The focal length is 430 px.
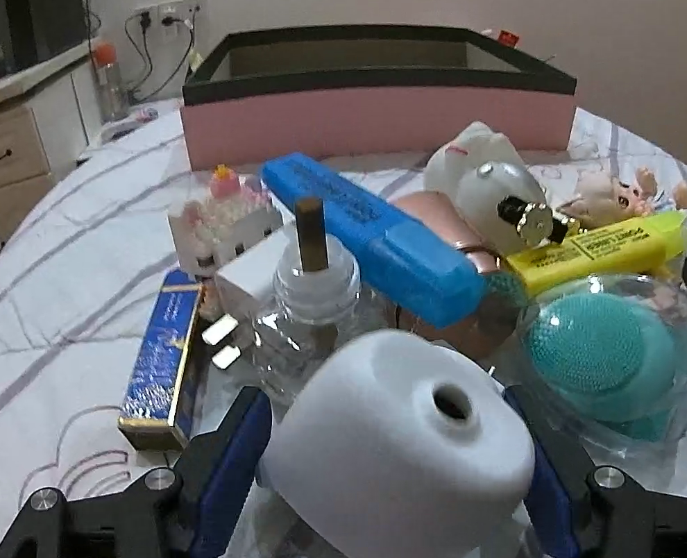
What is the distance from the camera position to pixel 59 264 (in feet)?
0.627

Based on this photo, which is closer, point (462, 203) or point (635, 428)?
point (635, 428)

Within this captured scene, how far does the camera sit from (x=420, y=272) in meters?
0.104

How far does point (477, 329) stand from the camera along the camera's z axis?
128 mm

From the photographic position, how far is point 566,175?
25.4 cm

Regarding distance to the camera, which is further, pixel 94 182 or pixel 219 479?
pixel 94 182

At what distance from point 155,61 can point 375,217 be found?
140.7 centimetres

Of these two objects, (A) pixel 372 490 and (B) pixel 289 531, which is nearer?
(A) pixel 372 490

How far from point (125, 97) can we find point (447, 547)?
1466mm

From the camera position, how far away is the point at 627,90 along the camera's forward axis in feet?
4.627

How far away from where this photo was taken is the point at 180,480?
72 mm

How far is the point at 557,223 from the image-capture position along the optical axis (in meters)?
0.144

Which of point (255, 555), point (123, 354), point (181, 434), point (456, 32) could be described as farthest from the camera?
point (456, 32)

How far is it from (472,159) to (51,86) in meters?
1.124

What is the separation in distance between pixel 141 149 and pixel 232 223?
0.703 feet

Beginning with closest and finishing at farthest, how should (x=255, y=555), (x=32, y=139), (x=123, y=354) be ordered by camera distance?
(x=255, y=555)
(x=123, y=354)
(x=32, y=139)

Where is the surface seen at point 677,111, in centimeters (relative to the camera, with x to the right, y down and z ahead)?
(158.4, -82.3, 147.2)

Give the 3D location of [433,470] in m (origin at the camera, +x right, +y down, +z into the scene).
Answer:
(0.015, 0.034, 0.069)

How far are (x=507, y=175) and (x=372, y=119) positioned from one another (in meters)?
0.120

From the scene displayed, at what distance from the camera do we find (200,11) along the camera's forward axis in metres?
1.104

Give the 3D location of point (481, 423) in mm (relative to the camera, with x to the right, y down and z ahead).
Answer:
(27, 29, 78)

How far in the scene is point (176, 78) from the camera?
1222 millimetres

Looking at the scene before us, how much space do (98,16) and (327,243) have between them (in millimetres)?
1493
